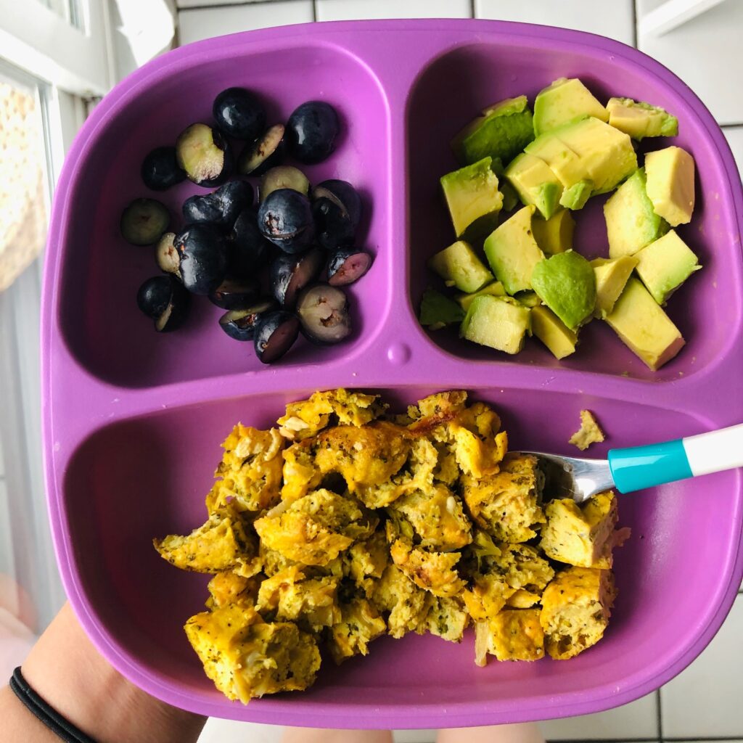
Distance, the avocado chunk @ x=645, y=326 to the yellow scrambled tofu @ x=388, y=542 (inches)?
My estimate is 3 in.
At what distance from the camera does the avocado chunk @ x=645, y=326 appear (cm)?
Around 27 cm.
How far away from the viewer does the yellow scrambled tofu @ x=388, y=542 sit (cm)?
The depth is 28 cm.
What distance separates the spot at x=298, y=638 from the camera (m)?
0.27 m.
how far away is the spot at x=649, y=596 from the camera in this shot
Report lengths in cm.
It's roughly 28 cm from the lens.
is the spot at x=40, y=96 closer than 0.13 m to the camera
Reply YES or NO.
NO
